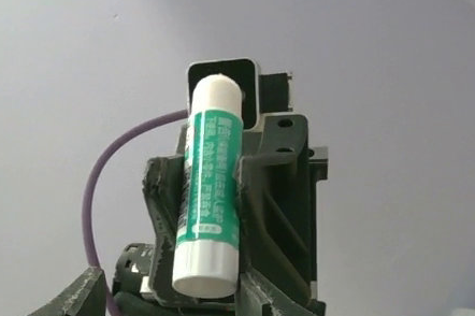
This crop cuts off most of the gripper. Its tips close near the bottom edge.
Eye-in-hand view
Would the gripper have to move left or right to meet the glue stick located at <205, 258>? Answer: right
